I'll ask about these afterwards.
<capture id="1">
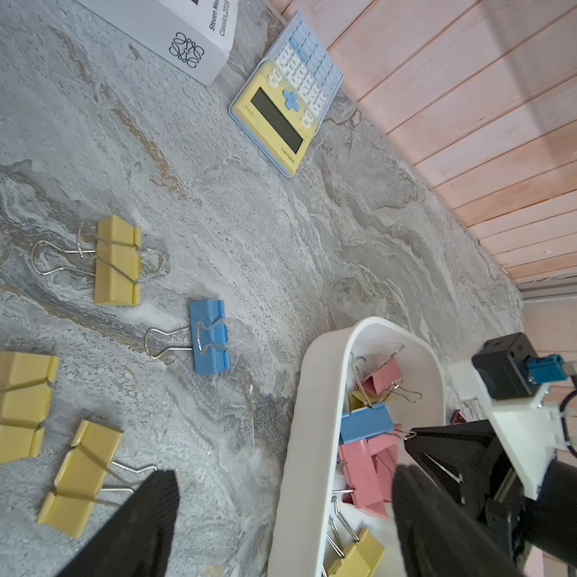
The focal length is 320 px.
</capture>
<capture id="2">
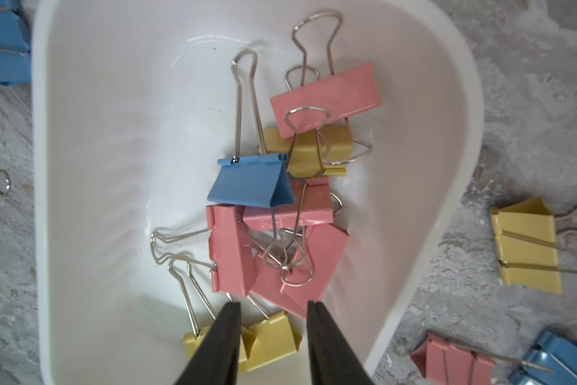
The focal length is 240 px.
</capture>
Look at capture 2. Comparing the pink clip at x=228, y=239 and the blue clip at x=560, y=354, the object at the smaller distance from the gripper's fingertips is the pink clip.
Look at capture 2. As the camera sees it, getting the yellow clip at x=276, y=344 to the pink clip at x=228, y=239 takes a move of 0.028 meters to the left, 0.078 meters up and 0.032 meters back.
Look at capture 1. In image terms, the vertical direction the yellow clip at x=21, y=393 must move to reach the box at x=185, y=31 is up.
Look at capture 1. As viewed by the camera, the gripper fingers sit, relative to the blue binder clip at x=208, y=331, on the right.
